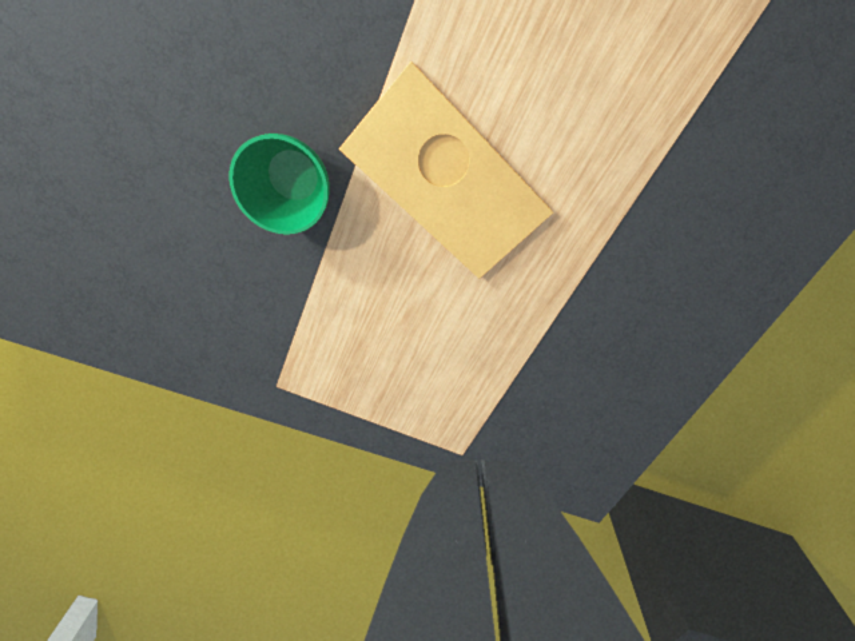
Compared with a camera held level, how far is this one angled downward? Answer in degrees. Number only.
60

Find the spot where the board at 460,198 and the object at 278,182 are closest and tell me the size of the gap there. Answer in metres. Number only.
0.019

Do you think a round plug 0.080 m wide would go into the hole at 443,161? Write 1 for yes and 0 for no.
0

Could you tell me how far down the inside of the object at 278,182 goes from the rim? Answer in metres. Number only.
0.042

